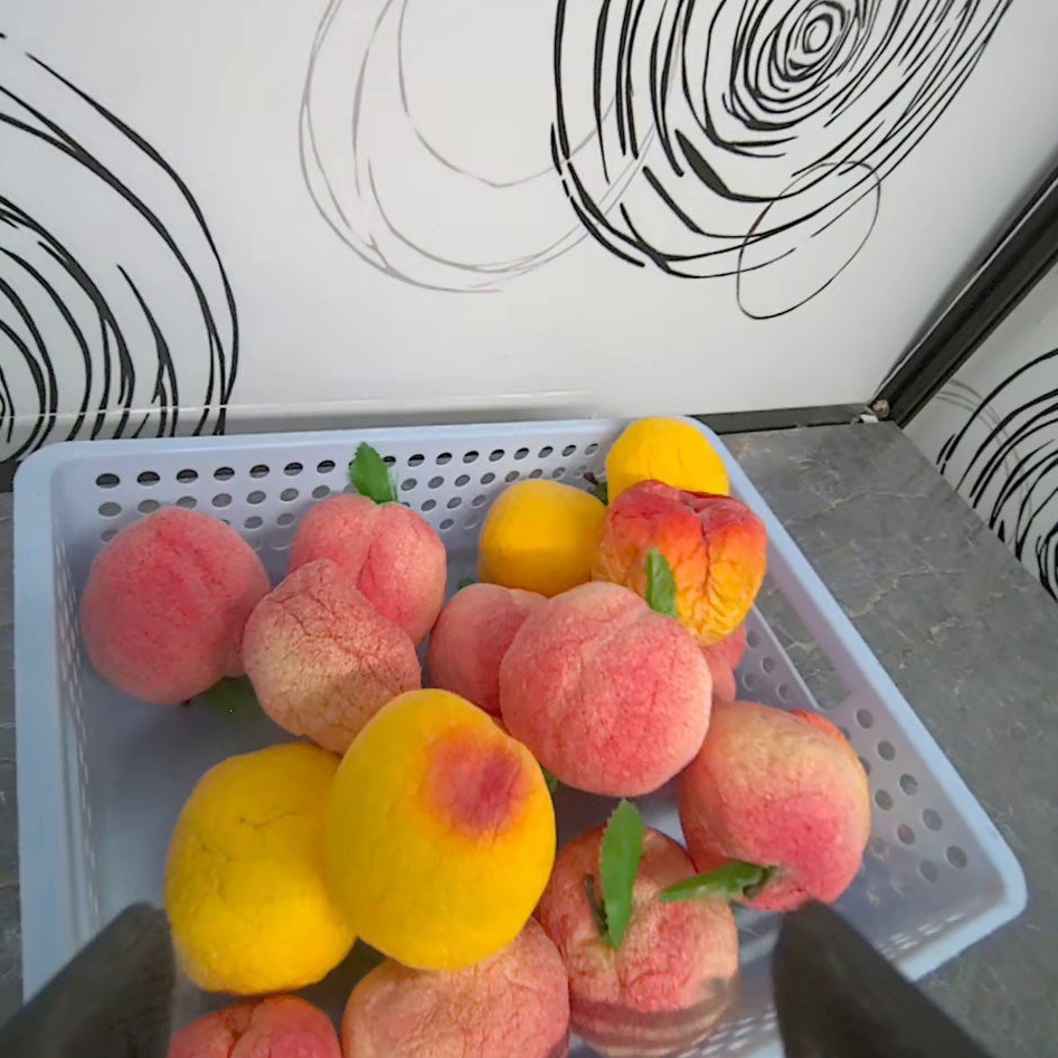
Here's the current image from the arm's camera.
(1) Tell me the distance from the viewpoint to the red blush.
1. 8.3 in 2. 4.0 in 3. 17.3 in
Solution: 1.
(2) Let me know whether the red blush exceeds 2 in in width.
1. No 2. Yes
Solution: 1.
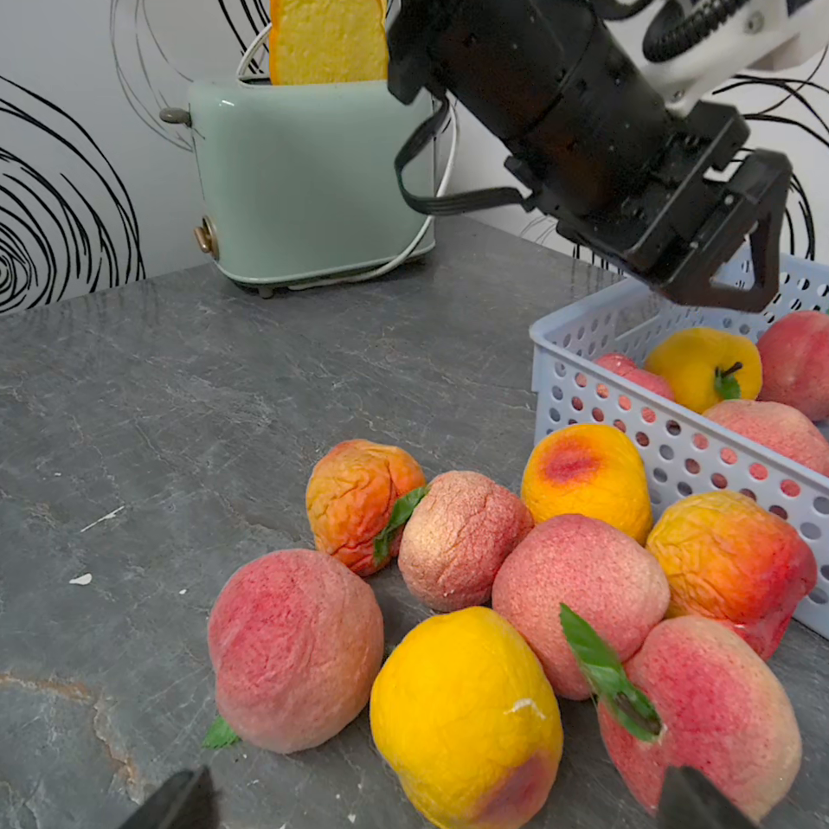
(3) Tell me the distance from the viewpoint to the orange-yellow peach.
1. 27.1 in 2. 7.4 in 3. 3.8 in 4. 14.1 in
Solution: 2.
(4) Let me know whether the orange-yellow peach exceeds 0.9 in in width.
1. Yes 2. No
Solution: 1.
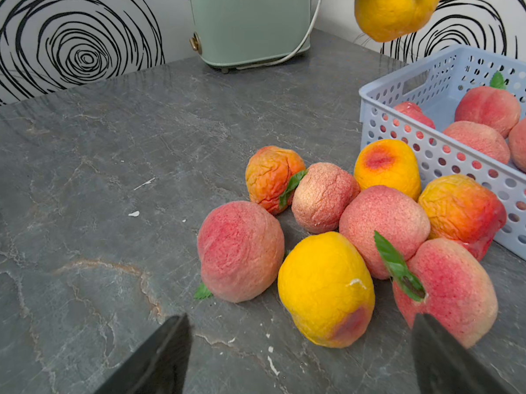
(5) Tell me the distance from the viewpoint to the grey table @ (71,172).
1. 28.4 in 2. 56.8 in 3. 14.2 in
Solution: 3.
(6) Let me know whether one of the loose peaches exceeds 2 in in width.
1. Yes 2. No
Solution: 1.
